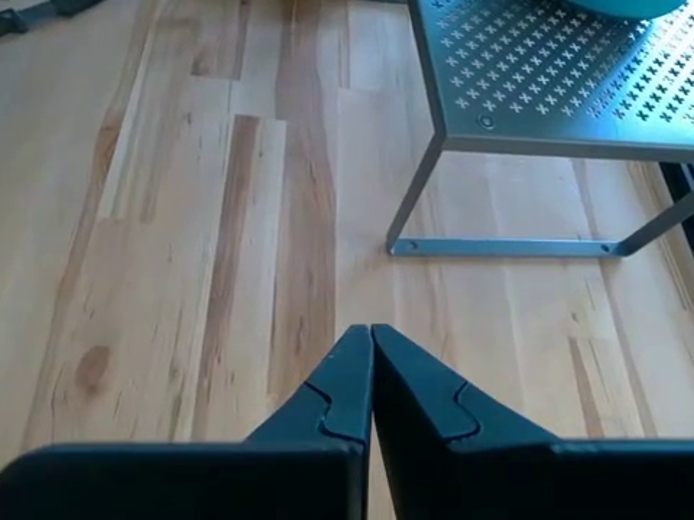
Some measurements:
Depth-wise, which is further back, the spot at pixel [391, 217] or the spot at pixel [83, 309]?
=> The farther one is the spot at pixel [391, 217].
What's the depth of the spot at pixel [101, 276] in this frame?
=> I'd say 314 mm.
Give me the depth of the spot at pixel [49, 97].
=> I'd estimate 371 mm.
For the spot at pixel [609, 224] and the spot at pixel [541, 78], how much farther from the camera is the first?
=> Looks like 141 mm.
